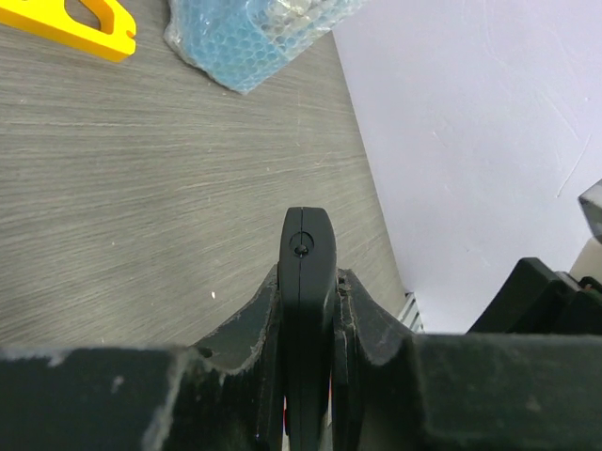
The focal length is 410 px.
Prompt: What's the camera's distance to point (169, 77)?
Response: 0.354 meters.

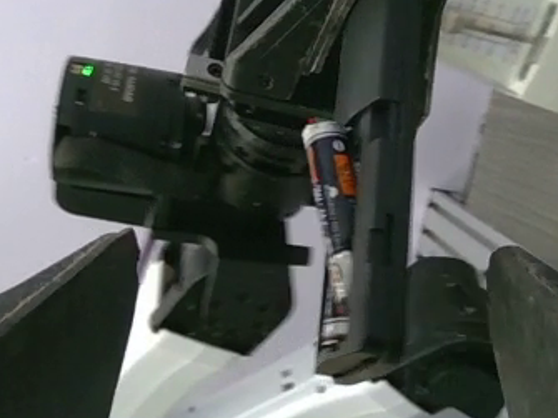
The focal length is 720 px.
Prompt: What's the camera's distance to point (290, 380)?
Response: 0.465 meters.

